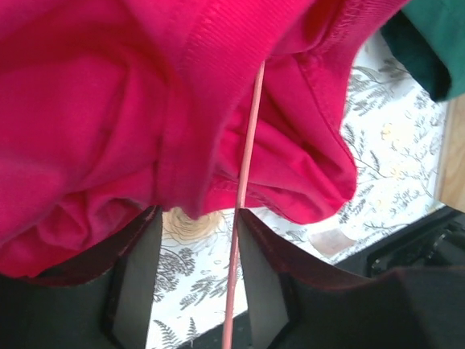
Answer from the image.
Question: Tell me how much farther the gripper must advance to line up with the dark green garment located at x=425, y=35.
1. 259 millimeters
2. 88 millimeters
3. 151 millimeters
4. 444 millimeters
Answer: 2.

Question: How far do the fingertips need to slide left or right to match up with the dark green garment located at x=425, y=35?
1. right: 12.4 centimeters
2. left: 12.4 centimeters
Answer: 1.

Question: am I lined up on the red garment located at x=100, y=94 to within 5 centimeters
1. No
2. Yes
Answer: 1.

